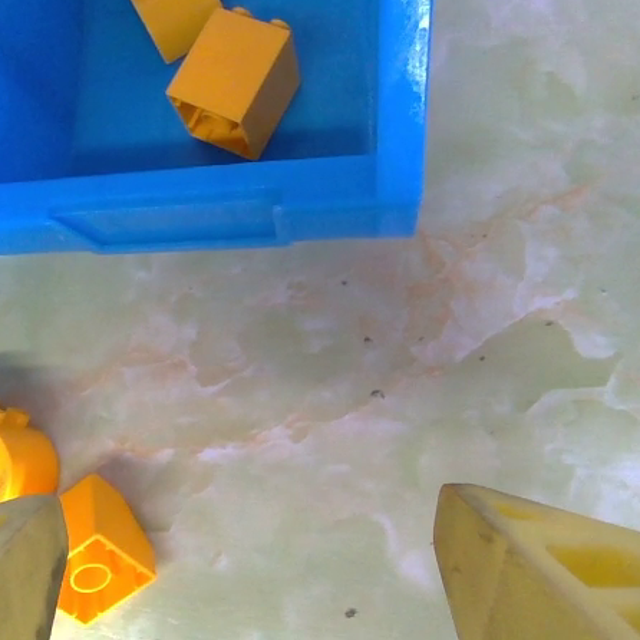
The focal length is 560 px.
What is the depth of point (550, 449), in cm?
17.9
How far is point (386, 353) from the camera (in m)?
0.198
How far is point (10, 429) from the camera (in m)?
0.201
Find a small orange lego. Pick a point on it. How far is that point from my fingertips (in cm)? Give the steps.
Where the fingertips would meet: pixel (249, 516), depth ≈ 9.3 cm
Small orange lego: pixel (112, 558), depth ≈ 18.7 cm
Forward = object depth − fingertip depth = 18.7 − 9.3 = 9.4 cm
Right of the fingertips ≈ -4.4 cm
Down from the fingertips ≈ 5.1 cm
Distance = √(forward² + right² + down²) = √(9.4² + (-4.4)² + 5.1²) = 11.6 cm
